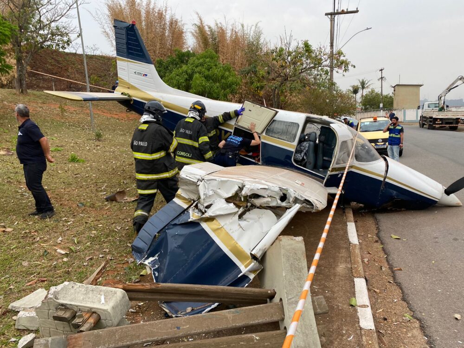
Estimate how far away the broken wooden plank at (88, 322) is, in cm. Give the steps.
Endpoints: (97, 313), (81, 332)
Actual size ~ 17.9 cm
Size in the image = sqrt((97 - 81)**2 + (332 - 313)**2) = 25 px
Focal length ~ 330 px
Distance = focal length * actual size / size in the image = 330 * 17.9 / 25 = 236.3 cm
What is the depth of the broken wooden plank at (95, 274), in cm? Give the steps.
Endpoints: (107, 261), (84, 284)
Actual size ~ 31.6 cm
Size in the image = sqrt((107 - 84)**2 + (284 - 261)**2) = 33 px
Distance = focal length * actual size / size in the image = 330 * 31.6 / 33 = 316.0 cm
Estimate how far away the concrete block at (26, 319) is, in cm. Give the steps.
Endpoints: (15, 320), (38, 320)
Actual size ~ 20.2 cm
Size in the image = 38 - 15 = 23 px
Distance = focal length * actual size / size in the image = 330 * 20.2 / 23 = 289.8 cm
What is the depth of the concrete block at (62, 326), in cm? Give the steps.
Endpoints: (55, 325), (70, 327)
Actual size ~ 11.0 cm
Size in the image = sqrt((70 - 55)**2 + (327 - 325)**2) = 15 px
Distance = focal length * actual size / size in the image = 330 * 11.0 / 15 = 242.0 cm
